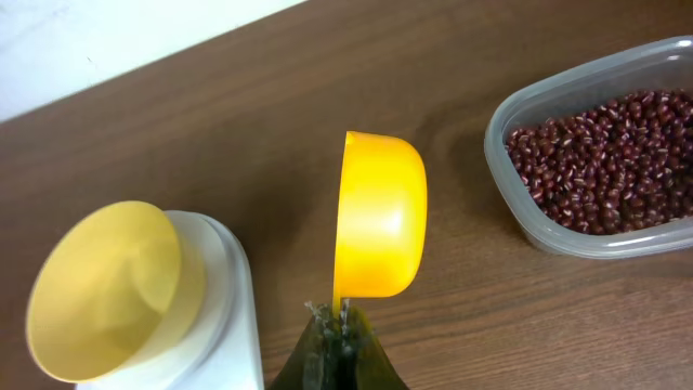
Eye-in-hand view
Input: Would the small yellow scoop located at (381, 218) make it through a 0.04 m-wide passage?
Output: Yes
